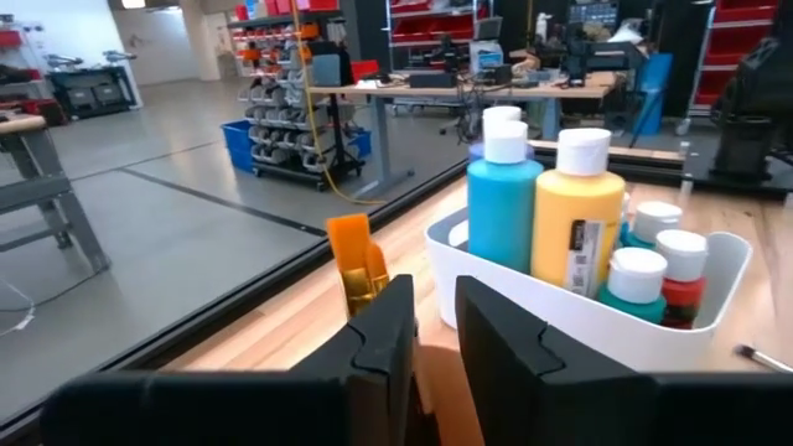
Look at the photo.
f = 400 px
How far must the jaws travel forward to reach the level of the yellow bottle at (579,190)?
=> 4.7 inches or so.
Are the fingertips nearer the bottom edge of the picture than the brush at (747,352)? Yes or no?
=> No.
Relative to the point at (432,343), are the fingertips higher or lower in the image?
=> The fingertips are higher in the image.
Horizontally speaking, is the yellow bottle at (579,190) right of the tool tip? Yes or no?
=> yes
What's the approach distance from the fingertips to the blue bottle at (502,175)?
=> 6.0 inches forward.
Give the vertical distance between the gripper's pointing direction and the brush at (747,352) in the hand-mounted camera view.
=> 4.9 inches down.
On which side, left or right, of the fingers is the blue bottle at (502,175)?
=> I'd say right.
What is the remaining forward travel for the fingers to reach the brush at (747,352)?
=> Roughly 5.5 inches ahead of the tips.
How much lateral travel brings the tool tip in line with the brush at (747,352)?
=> 9.3 inches to the right or so.
